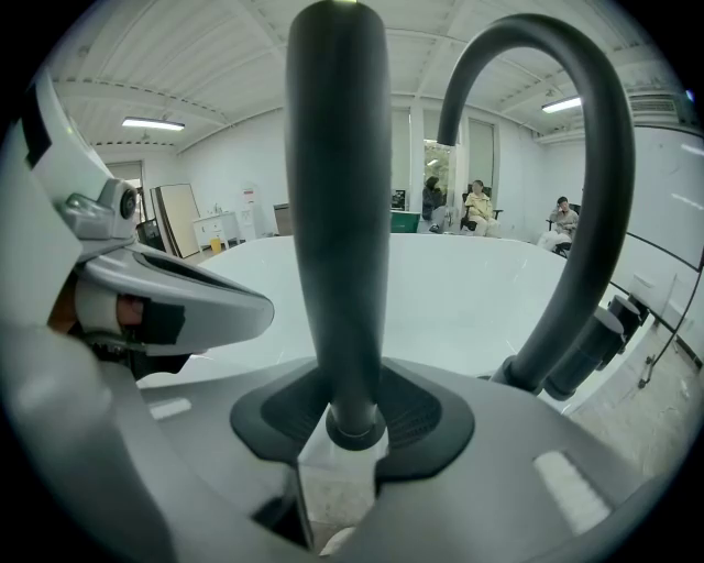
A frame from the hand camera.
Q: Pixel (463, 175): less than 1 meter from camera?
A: Nope
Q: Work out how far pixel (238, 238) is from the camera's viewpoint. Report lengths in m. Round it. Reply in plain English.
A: In this image, the depth of pixel (238, 238) is roughly 3.3 meters.
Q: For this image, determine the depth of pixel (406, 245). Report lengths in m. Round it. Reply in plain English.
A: The distance from the camera to pixel (406, 245) is 0.7 meters.
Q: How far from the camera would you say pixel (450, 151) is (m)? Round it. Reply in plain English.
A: The photo places pixel (450, 151) at a depth of 2.4 meters.
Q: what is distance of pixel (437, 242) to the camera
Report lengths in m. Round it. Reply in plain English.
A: From the look of it, pixel (437, 242) is 0.7 meters from the camera.
